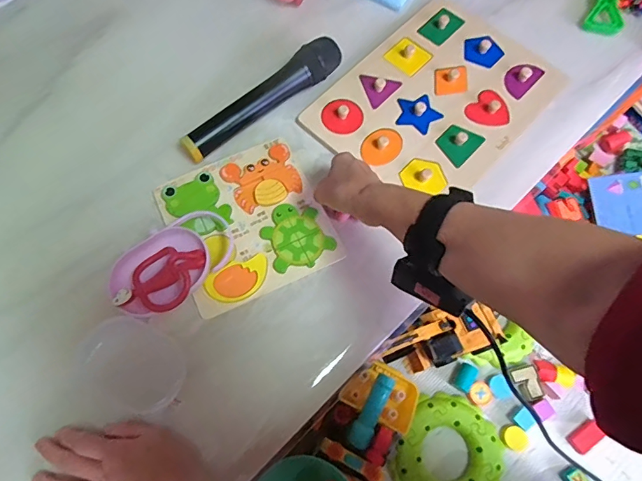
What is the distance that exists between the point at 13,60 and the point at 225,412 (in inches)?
21.80

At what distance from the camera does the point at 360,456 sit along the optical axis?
2.069 ft

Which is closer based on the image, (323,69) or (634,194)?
(323,69)

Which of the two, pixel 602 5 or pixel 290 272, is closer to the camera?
pixel 290 272

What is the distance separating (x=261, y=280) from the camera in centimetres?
48.6

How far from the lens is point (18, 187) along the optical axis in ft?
1.687

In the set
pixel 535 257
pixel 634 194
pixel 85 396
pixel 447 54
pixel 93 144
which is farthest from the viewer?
pixel 634 194

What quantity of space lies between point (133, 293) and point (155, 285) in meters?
0.024

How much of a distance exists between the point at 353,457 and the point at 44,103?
2.134 ft

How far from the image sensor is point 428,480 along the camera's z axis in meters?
0.722

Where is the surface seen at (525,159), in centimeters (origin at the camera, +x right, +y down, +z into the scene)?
(25.4, -10.2, 57.2)

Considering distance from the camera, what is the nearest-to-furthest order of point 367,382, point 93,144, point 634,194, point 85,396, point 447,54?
point 85,396 → point 93,144 → point 447,54 → point 367,382 → point 634,194

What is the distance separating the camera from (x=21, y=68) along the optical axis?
57.4 centimetres

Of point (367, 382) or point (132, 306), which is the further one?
point (367, 382)

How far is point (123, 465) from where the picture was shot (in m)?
0.389

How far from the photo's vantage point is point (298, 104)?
1.865 ft

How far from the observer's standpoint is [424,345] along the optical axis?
0.756 m

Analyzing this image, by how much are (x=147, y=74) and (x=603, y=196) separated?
0.858m

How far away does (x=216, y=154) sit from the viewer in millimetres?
540

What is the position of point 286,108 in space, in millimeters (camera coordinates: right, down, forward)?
(-46, -171, 565)

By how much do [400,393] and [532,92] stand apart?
1.546 ft

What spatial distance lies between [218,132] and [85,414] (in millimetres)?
349

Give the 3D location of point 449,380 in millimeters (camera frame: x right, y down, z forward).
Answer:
(227, 248, 800)
